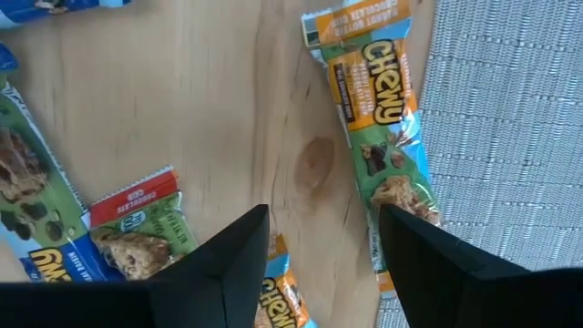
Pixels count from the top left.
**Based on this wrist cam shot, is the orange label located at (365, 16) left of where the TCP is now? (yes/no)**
no

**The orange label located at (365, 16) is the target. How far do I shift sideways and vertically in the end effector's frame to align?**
Go 0.017 meters right and 0.070 meters up.

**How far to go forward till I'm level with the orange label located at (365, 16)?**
0.033 meters ahead.

